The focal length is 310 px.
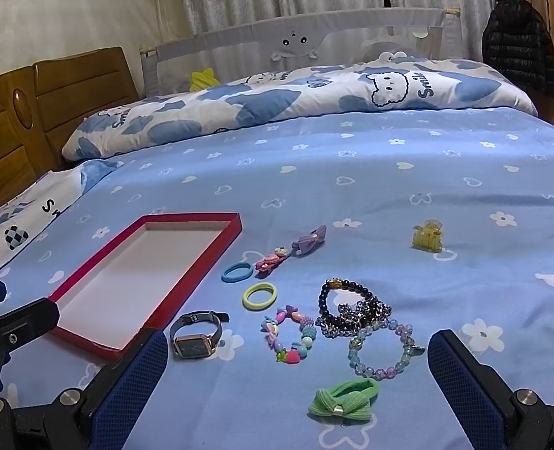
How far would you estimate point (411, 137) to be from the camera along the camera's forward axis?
732mm

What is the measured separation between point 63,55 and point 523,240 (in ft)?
6.316

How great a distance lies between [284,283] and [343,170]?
33.8 cm

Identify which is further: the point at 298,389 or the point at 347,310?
the point at 347,310

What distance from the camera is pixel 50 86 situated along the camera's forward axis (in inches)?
41.97

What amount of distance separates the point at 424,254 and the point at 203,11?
2.510m

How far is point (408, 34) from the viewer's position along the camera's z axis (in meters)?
1.366

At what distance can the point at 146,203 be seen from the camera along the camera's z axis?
66.2cm

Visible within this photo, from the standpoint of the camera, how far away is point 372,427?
0.181m

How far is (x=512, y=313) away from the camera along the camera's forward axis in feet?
0.754

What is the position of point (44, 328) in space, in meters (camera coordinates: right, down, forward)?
(-0.131, 0.055, 0.132)

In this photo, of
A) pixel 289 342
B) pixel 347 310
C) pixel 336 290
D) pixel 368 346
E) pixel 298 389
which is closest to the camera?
pixel 298 389

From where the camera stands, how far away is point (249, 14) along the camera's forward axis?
201.0 cm

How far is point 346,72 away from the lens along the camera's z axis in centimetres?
115.9

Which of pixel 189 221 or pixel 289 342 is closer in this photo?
pixel 289 342

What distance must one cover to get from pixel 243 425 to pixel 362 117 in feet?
3.204

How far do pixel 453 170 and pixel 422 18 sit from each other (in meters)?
1.321

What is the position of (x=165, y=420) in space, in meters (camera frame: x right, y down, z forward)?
(-0.096, 0.161, 0.212)

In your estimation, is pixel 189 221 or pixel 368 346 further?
pixel 189 221

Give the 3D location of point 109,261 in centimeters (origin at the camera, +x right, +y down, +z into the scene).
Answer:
(-28.2, 5.7, 46.9)

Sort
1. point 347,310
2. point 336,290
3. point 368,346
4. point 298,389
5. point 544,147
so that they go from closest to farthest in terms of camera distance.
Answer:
point 298,389, point 368,346, point 347,310, point 336,290, point 544,147

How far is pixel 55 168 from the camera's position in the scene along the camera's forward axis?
1.114 metres

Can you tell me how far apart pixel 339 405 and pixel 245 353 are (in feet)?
0.352
